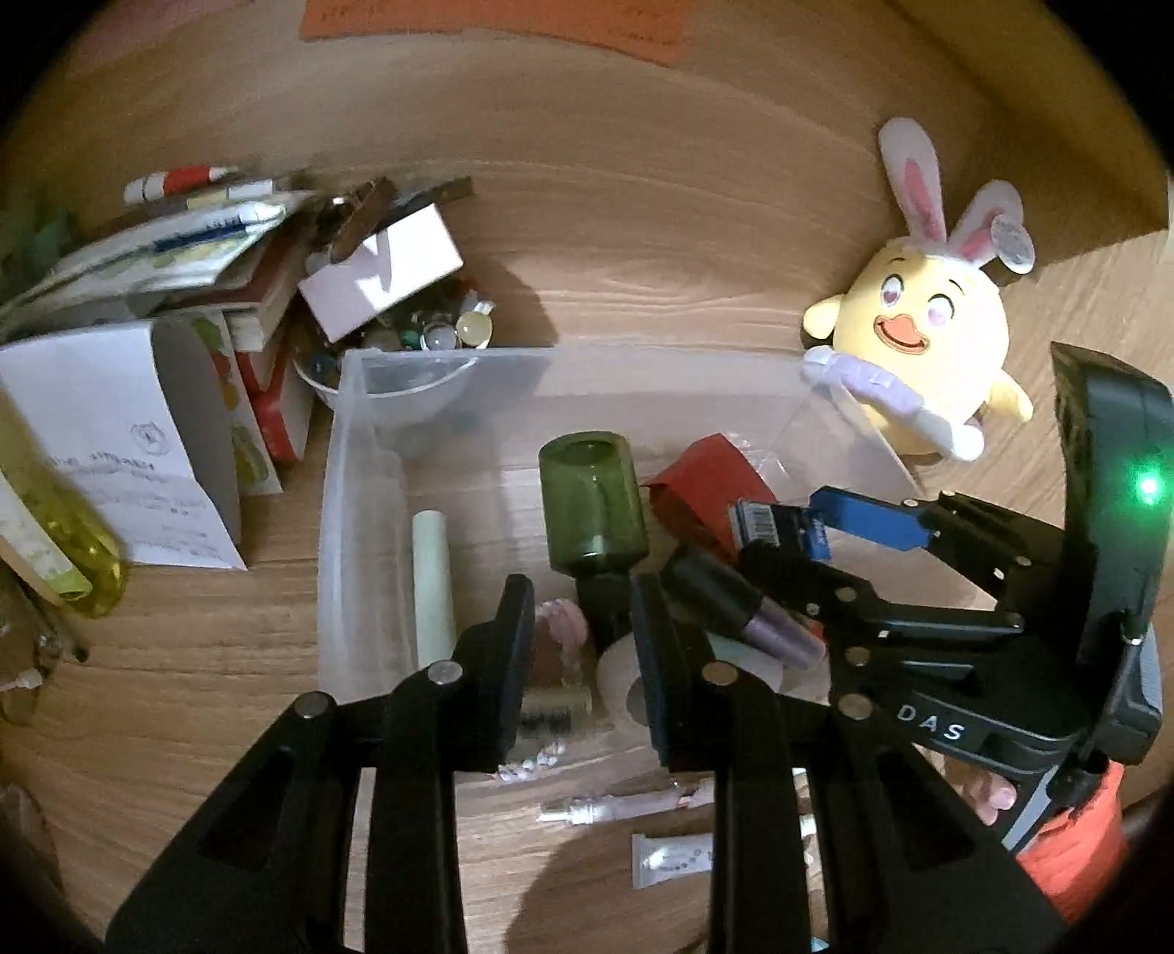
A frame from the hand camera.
Input: In this photo, with respect to the green cylinder, does the yellow bunny-eared chick plush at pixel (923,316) appear left or right?
a: left b: right
Output: b: right
Input: To place the green cylinder at the yellow bunny-eared chick plush, would a person move it down or up in the picture?
a: up b: down
Output: a: up
Input: Is the green cylinder wider than 90 mm across?
a: No b: Yes
Output: a: No
